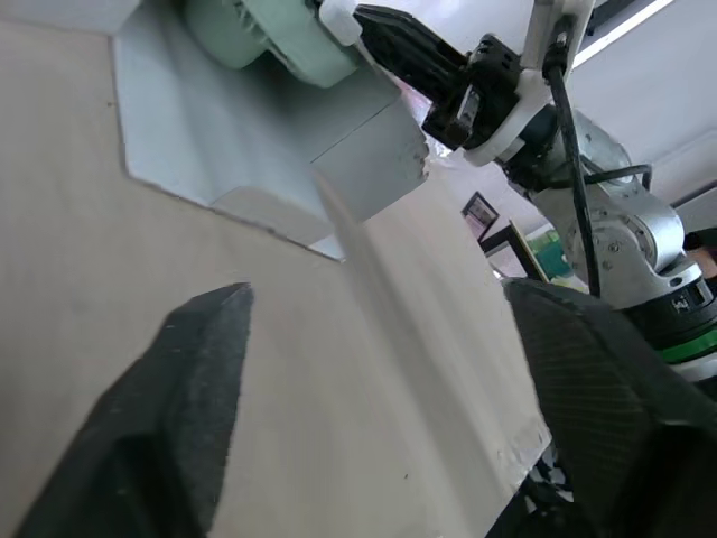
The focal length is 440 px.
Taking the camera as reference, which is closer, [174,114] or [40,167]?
[40,167]

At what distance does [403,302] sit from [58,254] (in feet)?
0.791

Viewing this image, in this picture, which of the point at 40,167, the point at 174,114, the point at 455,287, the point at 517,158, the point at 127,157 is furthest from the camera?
the point at 455,287

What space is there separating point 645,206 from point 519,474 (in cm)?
21.9

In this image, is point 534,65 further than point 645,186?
No

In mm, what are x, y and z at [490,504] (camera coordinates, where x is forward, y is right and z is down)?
(269, 81, 147)

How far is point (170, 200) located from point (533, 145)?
20.3cm

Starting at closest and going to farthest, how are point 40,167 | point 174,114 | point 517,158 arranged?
point 40,167
point 174,114
point 517,158

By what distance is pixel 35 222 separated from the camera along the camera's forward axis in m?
0.119

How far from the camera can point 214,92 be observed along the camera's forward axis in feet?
0.773

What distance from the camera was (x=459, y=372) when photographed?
13.71 inches

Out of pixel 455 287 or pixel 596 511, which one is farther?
pixel 455 287

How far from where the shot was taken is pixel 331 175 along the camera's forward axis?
1.050ft

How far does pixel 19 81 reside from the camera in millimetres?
138

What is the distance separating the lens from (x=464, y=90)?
0.240 m

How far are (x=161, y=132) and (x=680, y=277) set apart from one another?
11.28 inches

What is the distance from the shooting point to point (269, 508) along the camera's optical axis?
13.5 centimetres

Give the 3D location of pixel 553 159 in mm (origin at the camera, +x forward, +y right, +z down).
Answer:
(262, 117, -64)

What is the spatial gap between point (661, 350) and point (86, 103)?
1.039 feet

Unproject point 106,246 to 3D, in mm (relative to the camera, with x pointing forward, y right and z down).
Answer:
(134, -78, -6)

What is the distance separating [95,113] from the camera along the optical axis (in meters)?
0.158

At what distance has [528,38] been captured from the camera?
0.222 m

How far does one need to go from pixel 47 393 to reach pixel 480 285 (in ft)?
1.828
